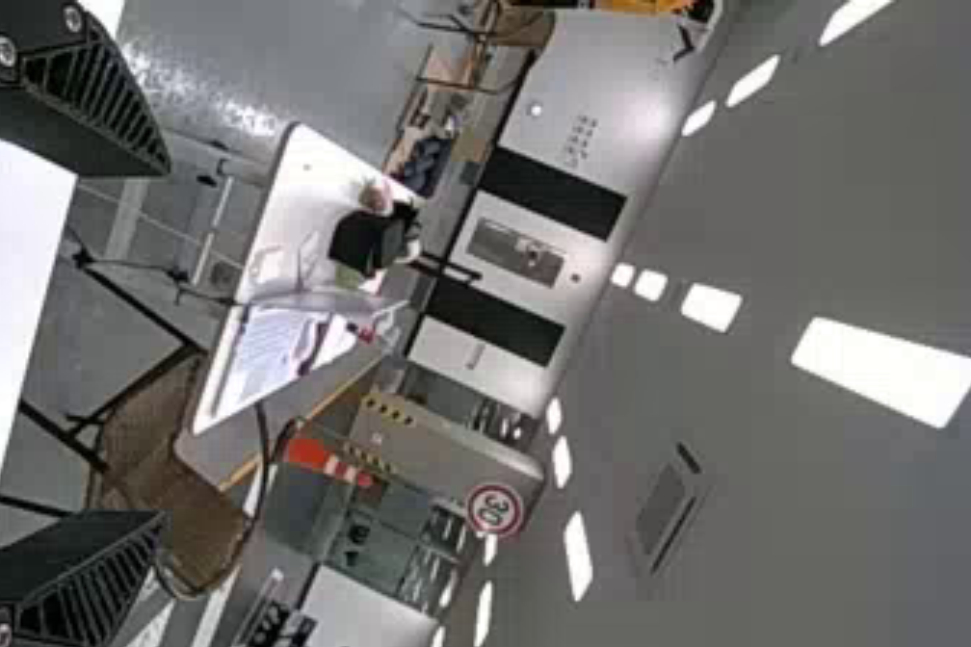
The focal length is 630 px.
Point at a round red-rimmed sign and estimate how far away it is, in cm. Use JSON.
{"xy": [492, 506], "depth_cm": 514.7}
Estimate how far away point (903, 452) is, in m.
2.299
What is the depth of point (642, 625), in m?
3.675
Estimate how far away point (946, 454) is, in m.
2.104
